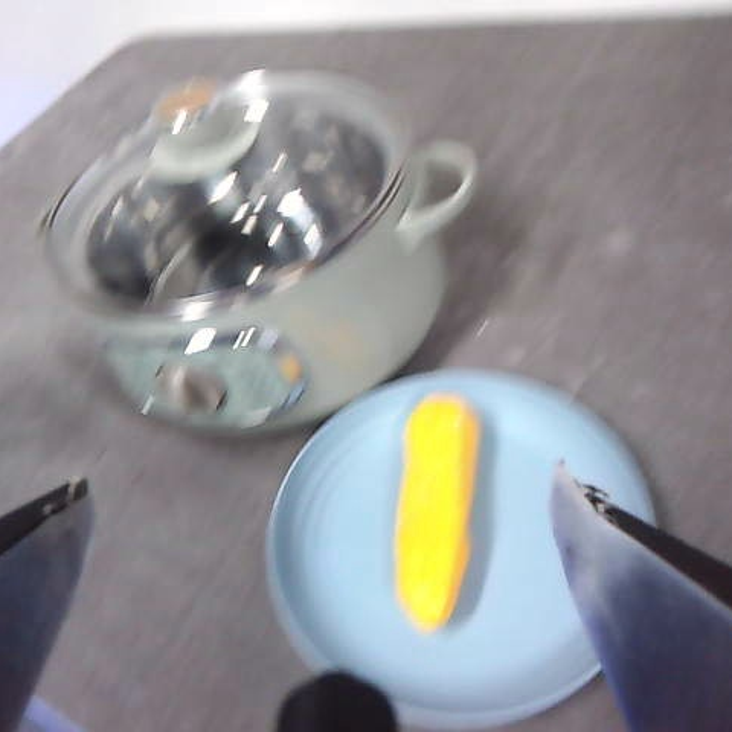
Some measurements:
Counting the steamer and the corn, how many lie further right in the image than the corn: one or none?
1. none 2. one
1. none
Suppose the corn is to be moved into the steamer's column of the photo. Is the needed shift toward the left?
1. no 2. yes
2. yes
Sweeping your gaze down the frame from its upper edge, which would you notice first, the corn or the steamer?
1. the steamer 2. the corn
1. the steamer
